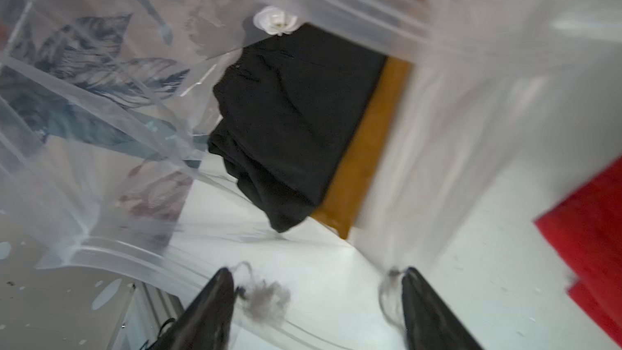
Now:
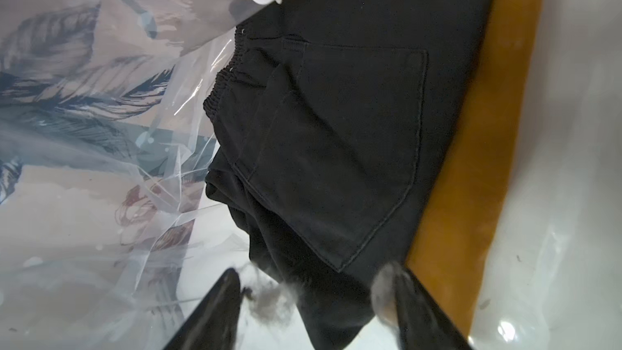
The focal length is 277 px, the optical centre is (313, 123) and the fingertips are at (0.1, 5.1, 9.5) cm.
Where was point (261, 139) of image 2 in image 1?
[253, 115]
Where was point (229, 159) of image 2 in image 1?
[229, 128]
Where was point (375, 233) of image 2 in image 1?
[316, 169]
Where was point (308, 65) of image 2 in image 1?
[291, 71]
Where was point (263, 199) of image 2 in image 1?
[250, 153]
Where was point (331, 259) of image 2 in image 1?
[289, 184]
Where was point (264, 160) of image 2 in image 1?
[254, 129]
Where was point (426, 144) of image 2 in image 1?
[347, 123]
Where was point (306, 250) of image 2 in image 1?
[275, 181]
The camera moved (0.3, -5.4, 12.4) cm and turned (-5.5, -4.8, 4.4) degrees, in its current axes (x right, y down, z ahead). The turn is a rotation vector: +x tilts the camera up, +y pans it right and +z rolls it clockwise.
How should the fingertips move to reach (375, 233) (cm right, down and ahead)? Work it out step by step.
Match in image 1: (316, 169)
Lens distortion: small
With the camera's turn undone = (316, 169) rotated by (5.5, 4.8, -4.4) degrees = (342, 141)
Shift in y = 141 - 233 = -92 px
Pixels from centre = 141 - 123 = 18 px
Depth = (focal length · move down - pixels from centre · move ahead) / shift = (277 · (-5.4) - 18 · 12.4) / (-92) = (-1495.8 - 223.2) / (-92) = -1719 / (-92) = 18.7 cm
Right of the camera ≈ 4.2 cm
Down from the camera ≈ 6.9 cm
From the fingertips = (right, down, depth) - fingertips = (4.2, 6.9, 18.7) - (0.1, 5.1, 9.5) = (4.1, 1.8, 9.2) cm
Between the fingers? no
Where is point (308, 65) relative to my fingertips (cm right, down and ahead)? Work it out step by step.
Match in image 1: (291, 71)
Lens distortion: small
With the camera's turn undone = (291, 71) rotated by (5.5, 4.8, -4.4) degrees = (309, 44)
Shift in y = 44 - 65 = -21 px
Pixels from centre = 44 - 123 = -79 px
Depth = (focal length · move down - pixels from centre · move ahead) / shift = (277 · (-5.4) - (-79) · 12.4) / (-21) = (-1495.8 - (-979.6)) / (-21) = -516.2 / (-21) = 24.6 cm
Right of the camera ≈ -0.4 cm
Down from the camera ≈ -4.8 cm
From the fingertips = (right, down, depth) - fingertips = (-0.4, -4.8, 24.6) - (0.1, 5.1, 9.5) = (-0.5, -9.9, 15.1) cm
Between the fingers? no
